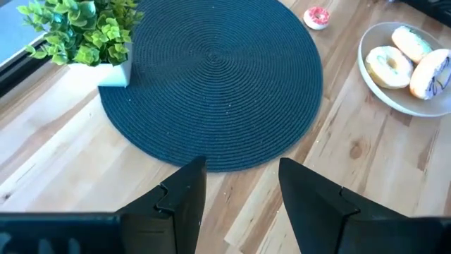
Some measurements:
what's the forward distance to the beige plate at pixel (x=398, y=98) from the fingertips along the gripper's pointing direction 302 millimetres
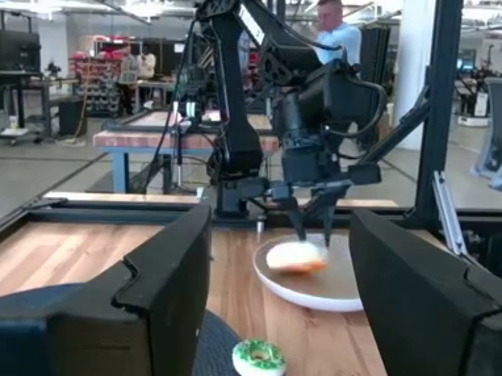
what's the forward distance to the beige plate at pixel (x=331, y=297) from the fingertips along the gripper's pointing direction 335 millimetres
